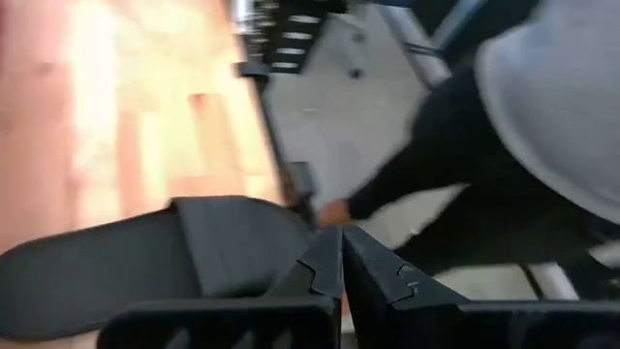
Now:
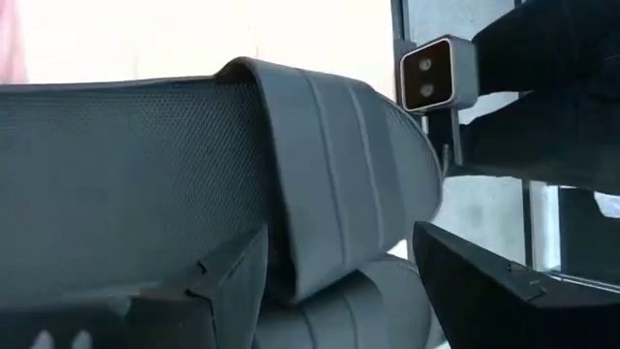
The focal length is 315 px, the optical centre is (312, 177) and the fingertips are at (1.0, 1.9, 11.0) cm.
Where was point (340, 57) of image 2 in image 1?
[236, 183]
